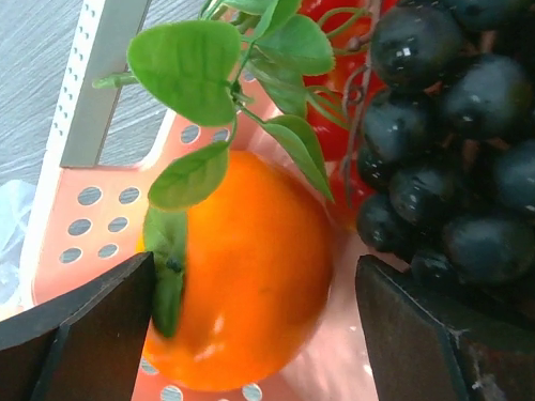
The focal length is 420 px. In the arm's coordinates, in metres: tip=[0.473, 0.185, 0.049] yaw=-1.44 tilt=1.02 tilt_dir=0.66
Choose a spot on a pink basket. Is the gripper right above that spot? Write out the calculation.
Pink basket: pixel (74, 234)
Going straight down, the gripper lands at: (254, 263)
Offset right in the picture: about -0.055 m
Offset up in the picture: about 0.009 m
Picture right, in the arm's axes = (cos(yaw), sin(yaw)) = (cos(-1.44), sin(-1.44)) = (0.130, -0.991)
Picture up, in the arm's axes = (-sin(yaw), cos(yaw)) = (0.991, 0.130)
Move = offset right * picture right + offset up * picture up = -0.055 * (0.130, -0.991) + 0.009 * (0.991, 0.130) = (0.002, 0.056) m
New position = tip + move = (0.473, 0.185) + (0.002, 0.056) = (0.475, 0.241) m
Distance to move = sqrt(0.002^2 + 0.056^2) = 0.056 m
Lined up (within 0.02 m)? 0.056 >= 0.02, so no
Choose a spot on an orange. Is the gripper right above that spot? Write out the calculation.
Orange: pixel (246, 305)
Going straight down, the gripper lands at: (254, 263)
Offset right in the picture: about 0.015 m
Offset up in the picture: about -0.008 m
Picture right, in the arm's axes = (cos(yaw), sin(yaw)) = (cos(-1.44), sin(-1.44)) = (0.130, -0.991)
Picture up, in the arm's axes = (-sin(yaw), cos(yaw)) = (0.991, 0.130)
Move = offset right * picture right + offset up * picture up = 0.015 * (0.130, -0.991) + (-0.008) * (0.991, 0.130) = (-0.006, -0.016) m
New position = tip + move = (0.473, 0.185) + (-0.006, -0.016) = (0.467, 0.169) m
Distance to move = sqrt((-0.006)^2 + (-0.016)^2) = 0.017 m
Lined up (within 0.02 m)? 0.017 < 0.02, so yes
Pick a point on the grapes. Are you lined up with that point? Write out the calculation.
Grapes: pixel (480, 91)
Going straight down, the gripper lands at: (254, 263)
Offset right in the picture: about 0.075 m
Offset up in the picture: about 0.047 m
Picture right, in the arm's axes = (cos(yaw), sin(yaw)) = (cos(-1.44), sin(-1.44)) = (0.130, -0.991)
Picture up, in the arm's axes = (-sin(yaw), cos(yaw)) = (0.991, 0.130)
Move = offset right * picture right + offset up * picture up = 0.075 * (0.130, -0.991) + 0.047 * (0.991, 0.130) = (0.056, -0.068) m
New position = tip + move = (0.473, 0.185) + (0.056, -0.068) = (0.529, 0.117) m
Distance to move = sqrt(0.056^2 + (-0.068)^2) = 0.088 m
Lined up (within 0.02 m)? 0.088 >= 0.02, so no
